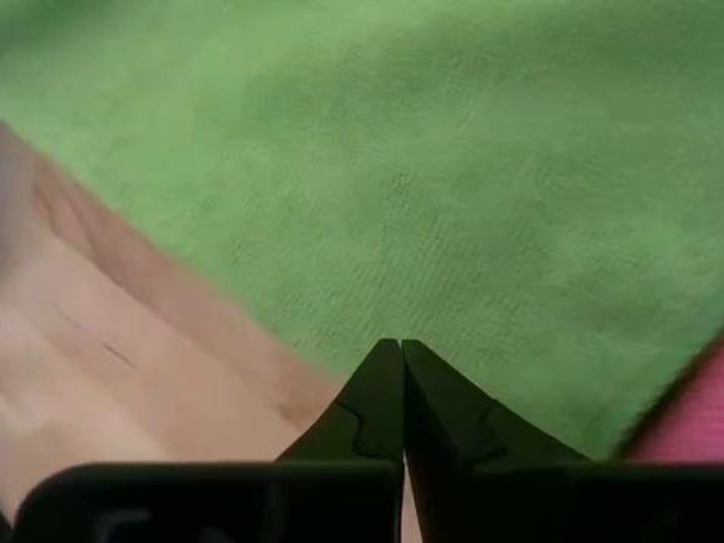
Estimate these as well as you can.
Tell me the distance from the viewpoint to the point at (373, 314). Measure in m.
0.13
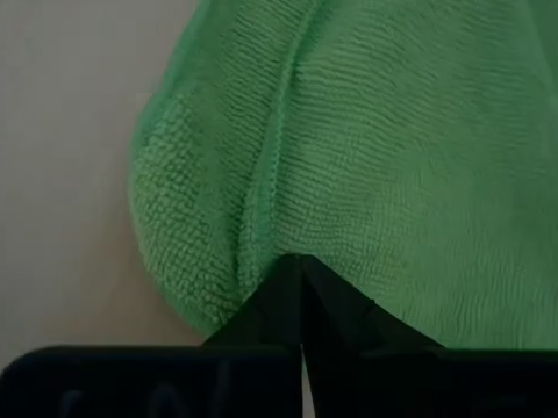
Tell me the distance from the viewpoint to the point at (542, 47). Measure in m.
0.13
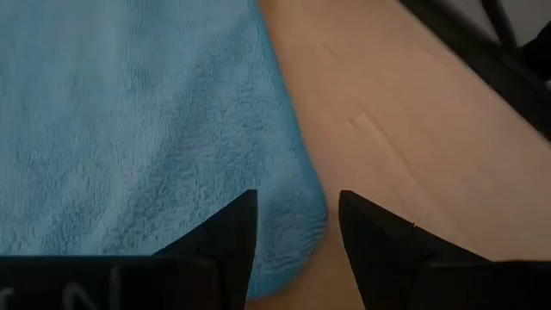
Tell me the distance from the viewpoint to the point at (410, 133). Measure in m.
0.13
